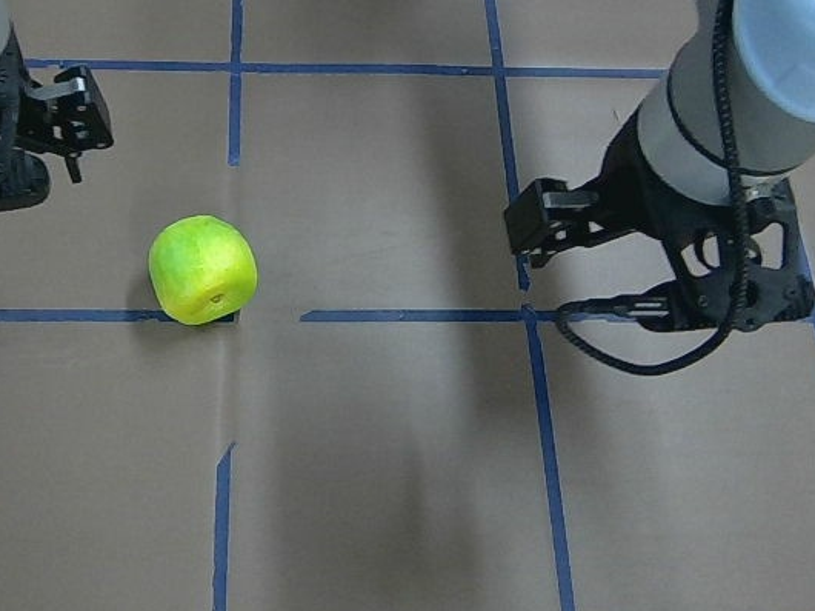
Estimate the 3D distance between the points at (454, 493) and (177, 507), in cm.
20.3
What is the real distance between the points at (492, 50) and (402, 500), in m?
0.418
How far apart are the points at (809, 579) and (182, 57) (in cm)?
65.2
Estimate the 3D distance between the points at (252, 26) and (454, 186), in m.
0.241
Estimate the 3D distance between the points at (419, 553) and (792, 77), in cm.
49.0
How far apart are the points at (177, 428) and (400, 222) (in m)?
0.248
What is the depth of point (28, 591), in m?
0.745
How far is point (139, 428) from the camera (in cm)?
80.1
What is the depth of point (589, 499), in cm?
79.7
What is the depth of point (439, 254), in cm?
88.7
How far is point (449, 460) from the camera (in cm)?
80.3
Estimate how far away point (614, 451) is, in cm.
81.3
